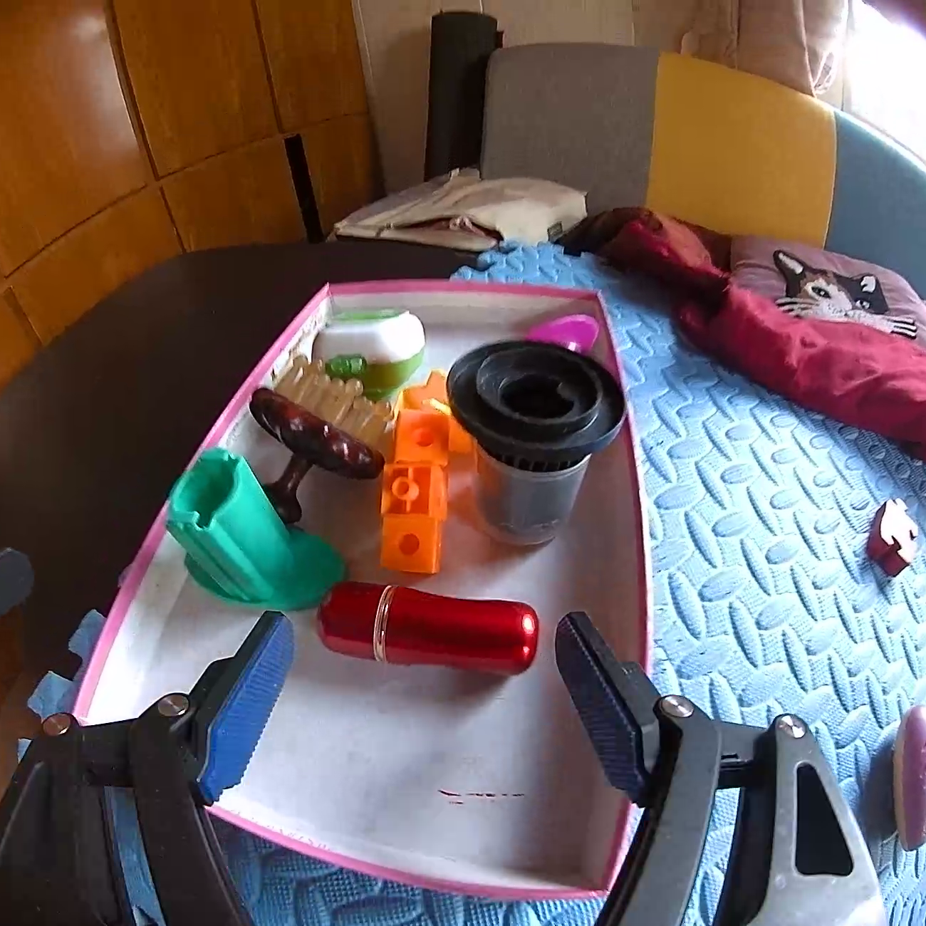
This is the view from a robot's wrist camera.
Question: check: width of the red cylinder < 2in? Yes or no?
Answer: Yes

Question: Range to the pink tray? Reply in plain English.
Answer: The pink tray is at a depth of 5.2in.

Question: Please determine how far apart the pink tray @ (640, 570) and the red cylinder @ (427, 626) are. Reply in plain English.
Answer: The straight-line distance between the pink tray and the red cylinder is 2.8in.

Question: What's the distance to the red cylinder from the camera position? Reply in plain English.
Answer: From where the picture was taken, the red cylinder is about 5.1in away.

